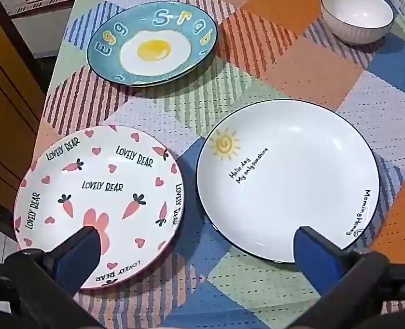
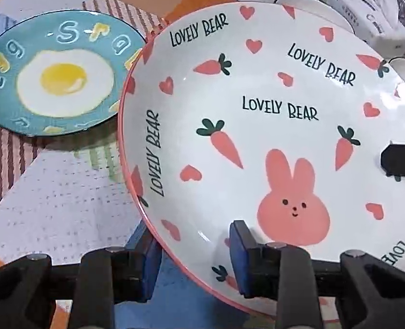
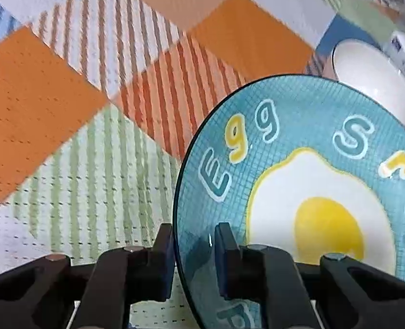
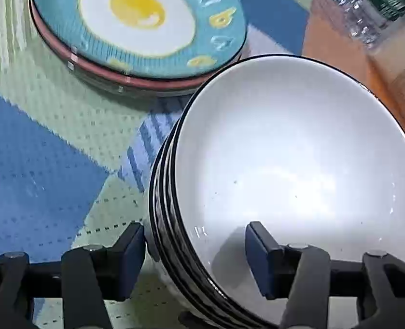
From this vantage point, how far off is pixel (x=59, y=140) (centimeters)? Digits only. 24.4
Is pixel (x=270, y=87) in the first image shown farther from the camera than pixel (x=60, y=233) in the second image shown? yes
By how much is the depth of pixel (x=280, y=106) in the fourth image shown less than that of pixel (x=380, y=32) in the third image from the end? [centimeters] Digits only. 28.6
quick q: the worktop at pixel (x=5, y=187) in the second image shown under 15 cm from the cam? no
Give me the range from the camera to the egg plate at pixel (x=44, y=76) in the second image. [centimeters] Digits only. 36.2
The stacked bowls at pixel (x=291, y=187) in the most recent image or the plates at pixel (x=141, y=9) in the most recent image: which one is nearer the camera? stacked bowls
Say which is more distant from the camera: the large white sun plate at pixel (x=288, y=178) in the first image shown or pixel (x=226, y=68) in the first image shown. pixel (x=226, y=68) in the first image shown
